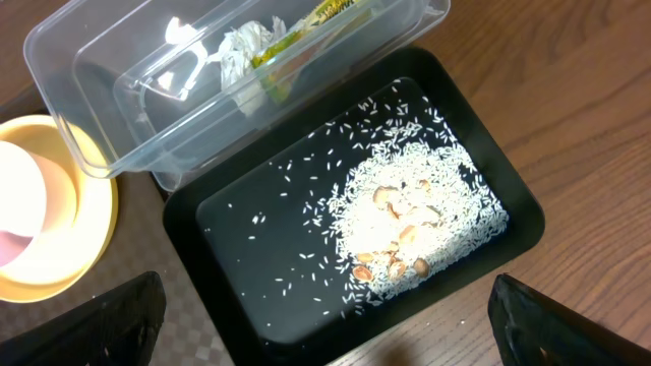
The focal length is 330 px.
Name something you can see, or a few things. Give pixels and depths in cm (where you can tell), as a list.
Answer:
- black tray (245,265): 31.1 cm
- napkin (239,51): 29.6 cm
- wrapper (306,25)
- clear tub (93,61)

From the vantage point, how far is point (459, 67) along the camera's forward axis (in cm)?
30.2

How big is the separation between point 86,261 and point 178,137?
0.196m

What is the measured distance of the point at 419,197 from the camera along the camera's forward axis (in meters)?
0.294

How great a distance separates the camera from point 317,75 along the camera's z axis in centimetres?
29.4

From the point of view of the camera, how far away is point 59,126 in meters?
0.241

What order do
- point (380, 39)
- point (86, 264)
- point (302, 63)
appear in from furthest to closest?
1. point (86, 264)
2. point (380, 39)
3. point (302, 63)

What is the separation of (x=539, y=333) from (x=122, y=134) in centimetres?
32.9

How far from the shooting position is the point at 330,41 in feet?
0.809

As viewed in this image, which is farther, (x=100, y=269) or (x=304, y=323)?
(x=100, y=269)

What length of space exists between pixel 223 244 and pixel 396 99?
0.213 m

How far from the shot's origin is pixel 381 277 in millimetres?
292

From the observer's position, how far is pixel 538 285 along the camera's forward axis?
0.276 m

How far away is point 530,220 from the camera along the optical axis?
0.871 ft

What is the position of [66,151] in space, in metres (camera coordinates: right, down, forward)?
(-0.275, -0.032, 0.351)

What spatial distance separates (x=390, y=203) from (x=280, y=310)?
140 mm

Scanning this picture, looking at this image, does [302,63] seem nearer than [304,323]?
Yes

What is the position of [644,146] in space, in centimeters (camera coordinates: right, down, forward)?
(27.0, -2.9, 27.4)
